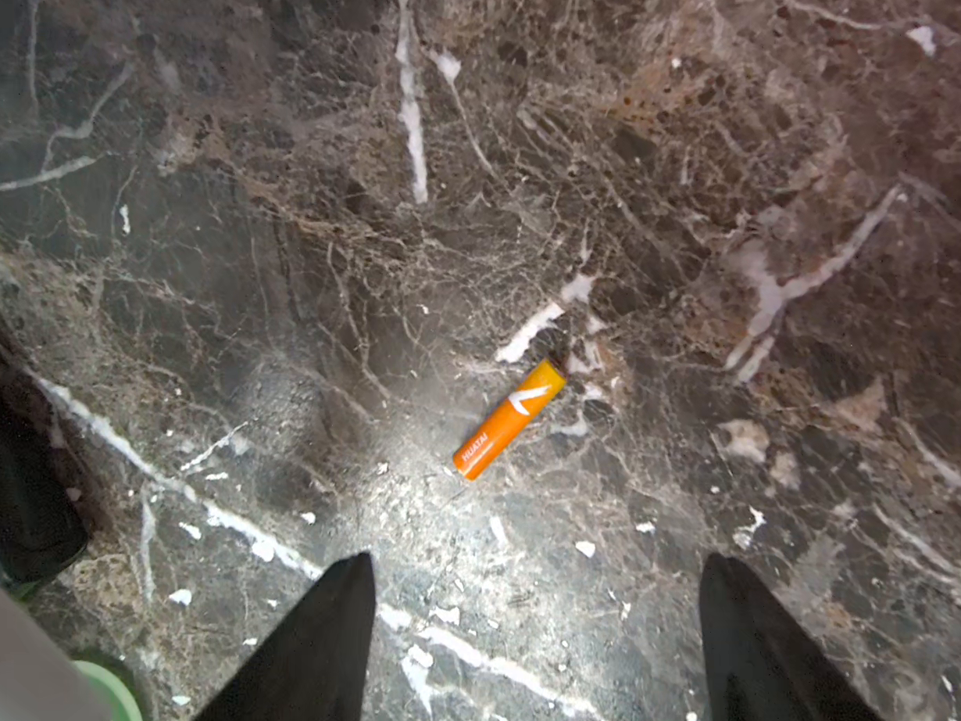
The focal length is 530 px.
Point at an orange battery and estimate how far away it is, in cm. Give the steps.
Position in the image: (541, 384)
Opposite edges: (459, 471), (557, 369)
Span in the image = √((557 − 459)² + (471 − 369)²) = 141 px
True span ≈ 4.3 cm
Depth = focal length × true span / span in the image = 530 × 4.3 / 141 = 16.2 cm
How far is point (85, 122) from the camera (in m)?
0.187
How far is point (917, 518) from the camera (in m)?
0.157
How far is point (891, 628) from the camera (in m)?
0.159
